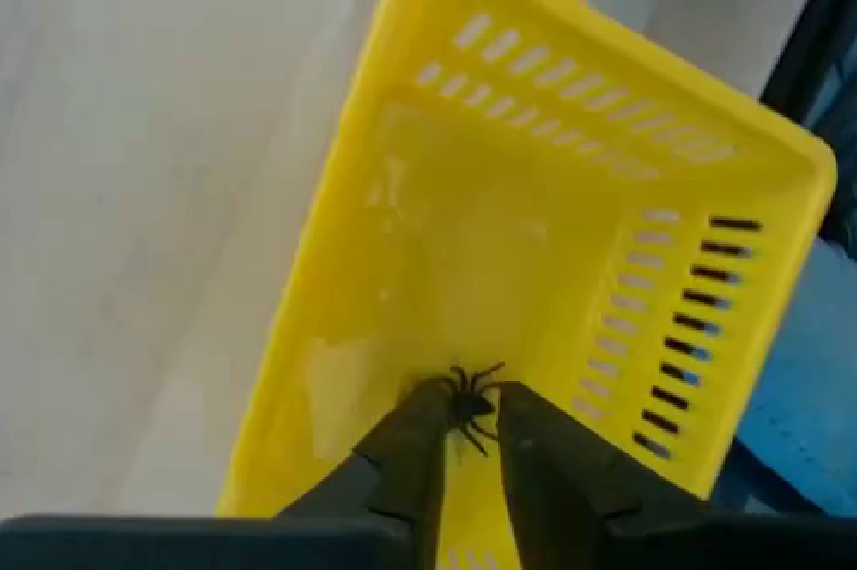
- Moving the black spider toward the yellow basket at <562, 224>: up or down, as seen in the picture? Format: JSON
- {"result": "up"}
- What lateral direction in this image must the yellow basket at <562, 224> travel to become aligned with the gripper? Format: JSON
- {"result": "left"}
- After a forward step of 60 millimetres, would the gripper's fingertips sit short of the yellow basket at <562, 224>? Format: JSON
- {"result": true}
